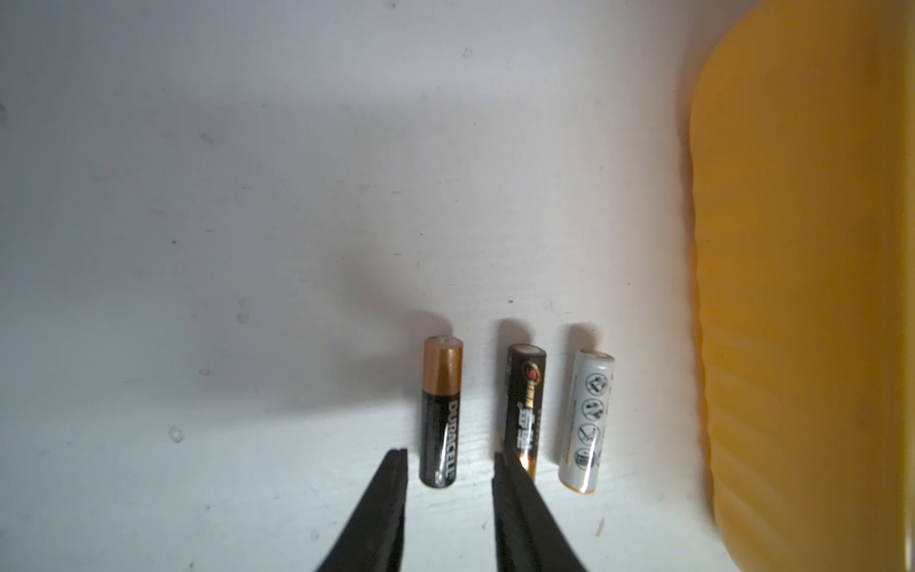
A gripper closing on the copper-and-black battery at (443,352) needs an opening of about 13mm.
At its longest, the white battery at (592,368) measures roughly 50mm.
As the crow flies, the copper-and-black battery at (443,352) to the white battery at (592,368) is 55mm.
